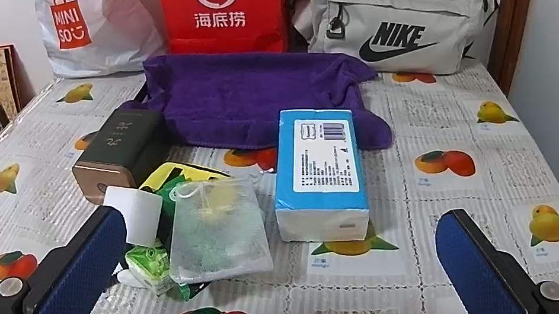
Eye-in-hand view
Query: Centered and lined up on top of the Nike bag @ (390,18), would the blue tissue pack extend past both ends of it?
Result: no
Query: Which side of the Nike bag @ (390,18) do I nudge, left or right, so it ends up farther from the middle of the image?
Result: left
